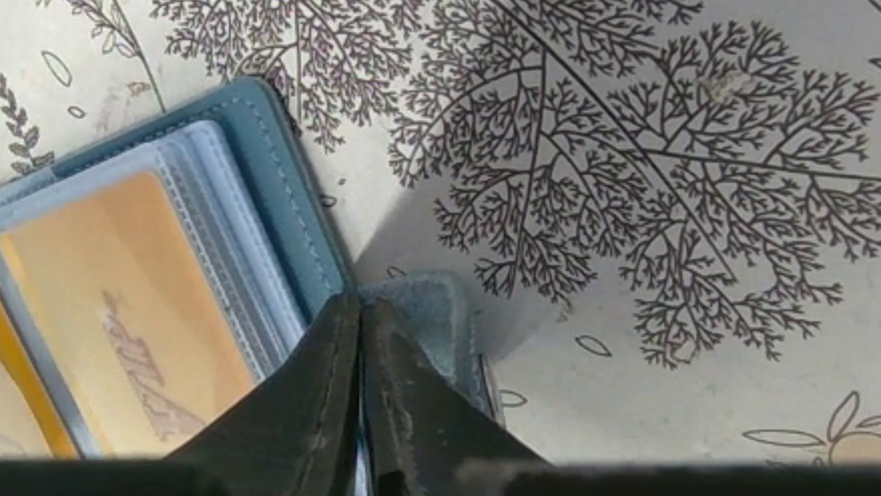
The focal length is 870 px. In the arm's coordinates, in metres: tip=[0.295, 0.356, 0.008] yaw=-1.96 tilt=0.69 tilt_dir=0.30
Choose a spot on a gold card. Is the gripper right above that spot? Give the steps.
Gold card: at (101, 262)
Spot straight below the gripper: (377, 306)
Gap right in the picture ≈ -0.052 m
Gap up in the picture ≈ 0.003 m
Picture right, in the arm's axes = (cos(yaw), sin(yaw)) = (cos(-1.96), sin(-1.96)) = (-0.379, -0.925)
Picture up, in the arm's axes = (-sin(yaw), cos(yaw)) = (0.925, -0.379)
Move = gap right × picture right + gap up × picture up = -0.052 × (-0.379, -0.925) + 0.003 × (0.925, -0.379) = (0.022, 0.047) m
Target = tip + move = (0.295, 0.356) + (0.022, 0.047) = (0.317, 0.403) m
Length of the move = √(0.022² + 0.047²) = 0.052 m
Lined up (within 0.02 m)? 0.052 ≥ 0.02, so no
